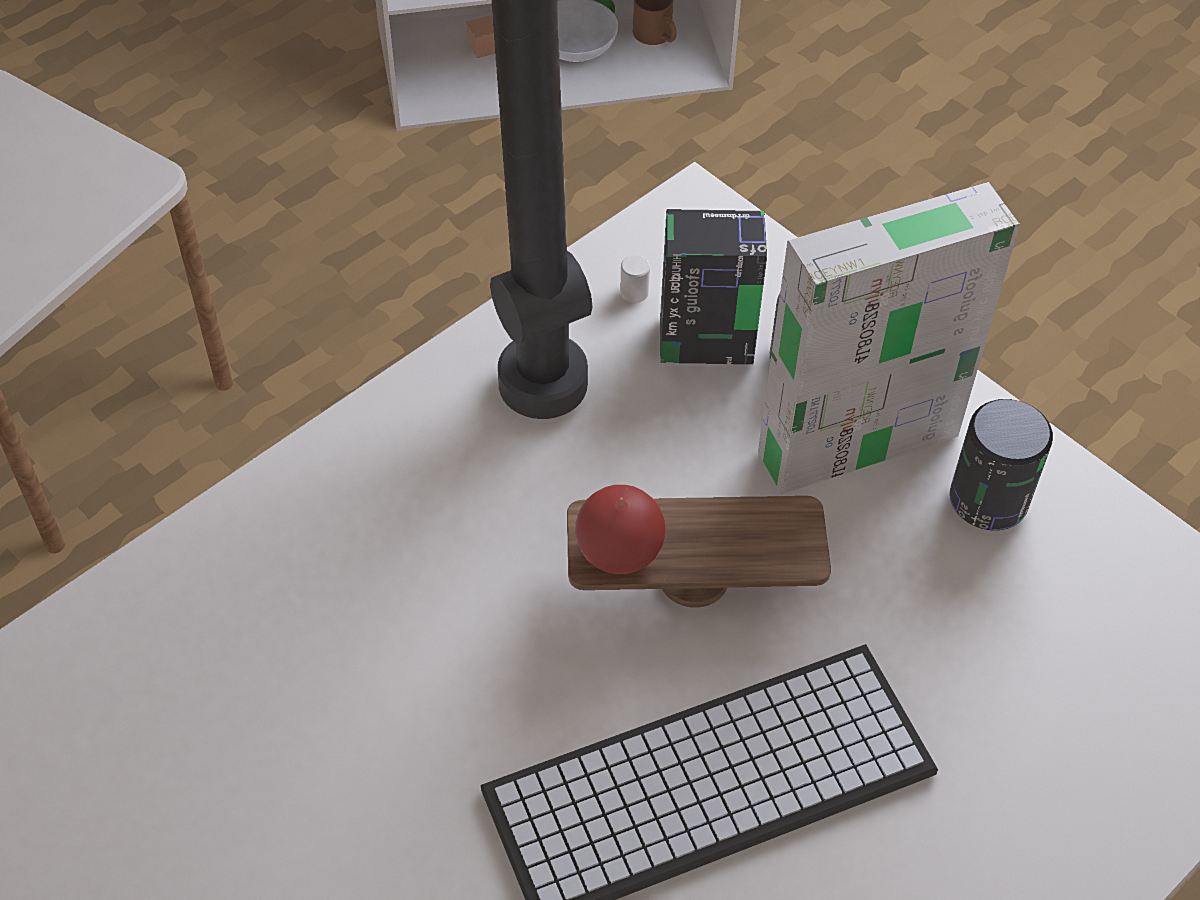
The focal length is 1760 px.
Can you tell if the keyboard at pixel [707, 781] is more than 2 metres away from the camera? No
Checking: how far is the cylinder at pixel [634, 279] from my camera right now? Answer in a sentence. The cylinder at pixel [634, 279] is at a depth of 1.75 metres.
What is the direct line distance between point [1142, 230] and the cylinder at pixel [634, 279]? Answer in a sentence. The segment joining point [1142, 230] and the cylinder at pixel [634, 279] has a length of 1.61 metres.
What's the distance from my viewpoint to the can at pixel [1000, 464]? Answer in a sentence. As far as I can tell, the can at pixel [1000, 464] is 1.54 metres from the camera.
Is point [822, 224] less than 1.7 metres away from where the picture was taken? No
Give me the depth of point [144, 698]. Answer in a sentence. The range from the camera to point [144, 698] is 1.51 metres.
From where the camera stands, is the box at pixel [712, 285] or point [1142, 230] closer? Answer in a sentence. Of the box at pixel [712, 285] and point [1142, 230], the lower depth value goes to the box at pixel [712, 285].
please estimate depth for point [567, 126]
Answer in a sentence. Along the camera's viewing axis, point [567, 126] is 3.21 metres out.
